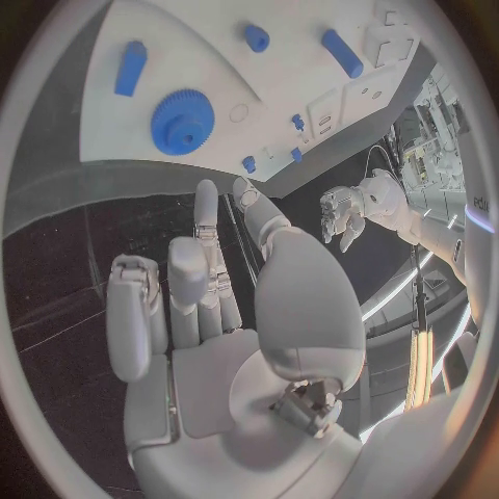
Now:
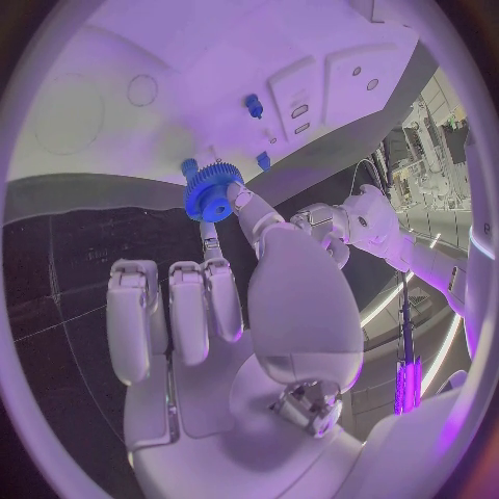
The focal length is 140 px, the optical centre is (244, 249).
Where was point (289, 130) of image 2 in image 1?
[316, 132]
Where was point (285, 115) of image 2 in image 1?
[315, 124]
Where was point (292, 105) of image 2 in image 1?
[320, 118]
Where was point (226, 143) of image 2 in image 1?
[274, 145]
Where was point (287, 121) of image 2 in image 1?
[316, 127]
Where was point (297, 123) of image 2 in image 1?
[322, 127]
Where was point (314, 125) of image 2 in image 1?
[333, 127]
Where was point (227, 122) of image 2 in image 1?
[278, 131]
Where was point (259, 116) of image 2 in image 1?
[301, 129]
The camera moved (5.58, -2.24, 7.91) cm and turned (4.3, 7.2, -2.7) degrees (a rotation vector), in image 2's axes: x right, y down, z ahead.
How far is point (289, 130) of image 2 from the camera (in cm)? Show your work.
In image 1: (316, 132)
Lens distortion: too large to triangulate
Estimated depth ~ 16.6 cm
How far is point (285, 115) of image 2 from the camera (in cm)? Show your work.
In image 1: (315, 124)
Lens distortion: too large to triangulate
Estimated depth ~ 13.7 cm
